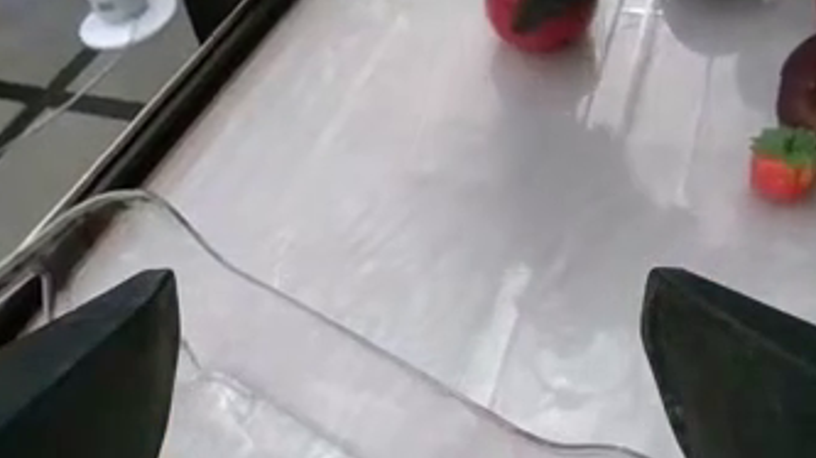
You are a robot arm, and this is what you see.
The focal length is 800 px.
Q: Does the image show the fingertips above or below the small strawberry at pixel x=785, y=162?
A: below
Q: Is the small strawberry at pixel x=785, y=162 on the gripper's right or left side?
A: right
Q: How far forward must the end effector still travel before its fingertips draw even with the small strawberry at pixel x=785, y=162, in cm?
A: 24.5
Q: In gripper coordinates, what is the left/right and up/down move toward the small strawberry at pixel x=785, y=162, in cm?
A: right 19.3 and down 6.4
